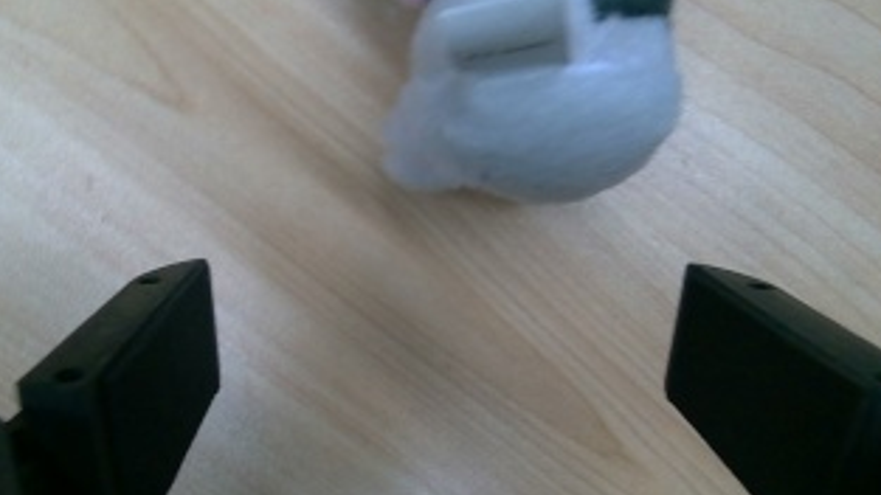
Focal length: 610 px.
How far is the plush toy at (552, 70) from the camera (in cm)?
10.7
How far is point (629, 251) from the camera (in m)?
0.159
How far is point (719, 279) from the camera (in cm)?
8.8
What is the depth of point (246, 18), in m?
0.144
